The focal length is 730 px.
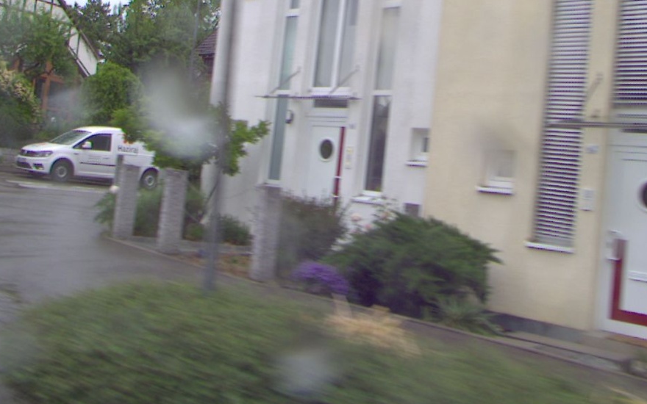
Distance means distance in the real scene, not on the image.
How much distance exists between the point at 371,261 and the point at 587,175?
275 cm

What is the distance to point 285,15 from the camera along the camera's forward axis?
1263cm

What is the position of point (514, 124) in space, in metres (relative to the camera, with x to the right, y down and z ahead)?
(2.35, -0.92, 8.93)

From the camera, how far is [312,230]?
9.03 metres

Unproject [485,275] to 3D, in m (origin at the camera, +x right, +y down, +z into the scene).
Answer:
(1.74, 0.76, 7.90)

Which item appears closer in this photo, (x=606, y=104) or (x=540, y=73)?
(x=606, y=104)

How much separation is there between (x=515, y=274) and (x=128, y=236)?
196 inches

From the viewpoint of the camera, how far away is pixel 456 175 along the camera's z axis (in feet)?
31.0

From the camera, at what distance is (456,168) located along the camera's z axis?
9431 mm

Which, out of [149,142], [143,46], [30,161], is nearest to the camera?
[149,142]

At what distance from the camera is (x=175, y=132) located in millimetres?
12113

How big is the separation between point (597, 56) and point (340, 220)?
3664 millimetres

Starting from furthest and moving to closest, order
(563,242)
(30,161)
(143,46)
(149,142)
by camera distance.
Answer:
1. (143,46)
2. (30,161)
3. (149,142)
4. (563,242)

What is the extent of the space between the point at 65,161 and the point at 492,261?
16476mm

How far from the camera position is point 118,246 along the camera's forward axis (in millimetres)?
9082

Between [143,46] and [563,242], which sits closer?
[563,242]

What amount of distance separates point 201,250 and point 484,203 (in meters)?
4.08

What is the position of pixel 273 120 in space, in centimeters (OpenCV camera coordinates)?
(-89, -139, 1263)

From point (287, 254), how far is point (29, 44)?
24111 millimetres

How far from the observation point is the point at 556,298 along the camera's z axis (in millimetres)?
8493

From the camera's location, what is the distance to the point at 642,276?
8.05 metres

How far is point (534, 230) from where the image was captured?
8.79 m

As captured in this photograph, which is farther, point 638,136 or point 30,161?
point 30,161
